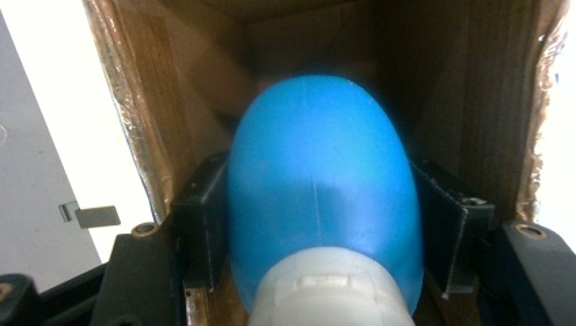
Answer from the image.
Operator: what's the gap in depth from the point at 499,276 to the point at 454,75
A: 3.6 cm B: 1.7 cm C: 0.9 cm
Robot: A
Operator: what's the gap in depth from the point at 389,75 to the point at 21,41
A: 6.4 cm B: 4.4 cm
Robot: A
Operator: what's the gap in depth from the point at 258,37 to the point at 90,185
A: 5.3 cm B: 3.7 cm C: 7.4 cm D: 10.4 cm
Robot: C
